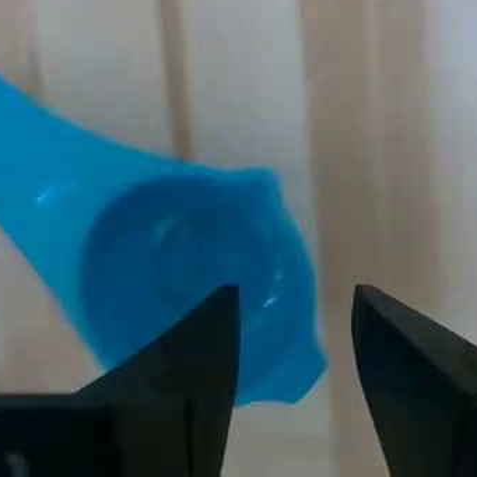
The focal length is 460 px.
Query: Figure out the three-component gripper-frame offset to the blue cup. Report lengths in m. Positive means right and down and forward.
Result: (-0.042, -0.012, +0.019)
